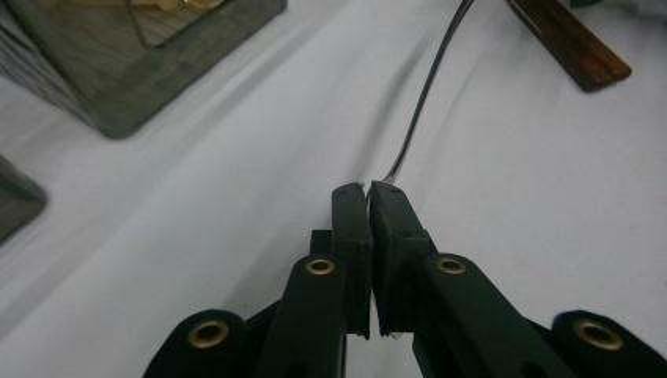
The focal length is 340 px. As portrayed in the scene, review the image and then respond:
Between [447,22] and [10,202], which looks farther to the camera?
[447,22]

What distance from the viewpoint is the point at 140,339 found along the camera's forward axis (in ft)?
0.41

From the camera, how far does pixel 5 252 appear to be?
0.449ft

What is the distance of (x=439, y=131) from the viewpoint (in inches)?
7.55

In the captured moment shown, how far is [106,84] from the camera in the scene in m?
0.14

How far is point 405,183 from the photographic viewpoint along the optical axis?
0.17m

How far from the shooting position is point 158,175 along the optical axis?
0.16 metres

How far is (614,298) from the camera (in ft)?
0.50

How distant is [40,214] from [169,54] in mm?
92

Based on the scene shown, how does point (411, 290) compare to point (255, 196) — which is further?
point (255, 196)

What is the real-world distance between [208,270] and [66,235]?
6.2 cm

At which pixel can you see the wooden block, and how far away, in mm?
(578,43), 229 mm

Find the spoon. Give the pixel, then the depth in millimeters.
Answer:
(425, 95), 205 millimeters

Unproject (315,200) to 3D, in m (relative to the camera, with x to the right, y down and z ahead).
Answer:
(-0.009, 0.006, 0.162)

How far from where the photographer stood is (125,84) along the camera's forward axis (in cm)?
15.2

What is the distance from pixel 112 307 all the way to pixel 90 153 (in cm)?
7.8

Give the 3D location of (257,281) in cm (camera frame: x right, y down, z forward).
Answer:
(-3.2, 3.8, 14.1)

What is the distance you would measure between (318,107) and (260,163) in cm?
4.8

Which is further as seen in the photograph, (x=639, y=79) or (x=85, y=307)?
(x=639, y=79)
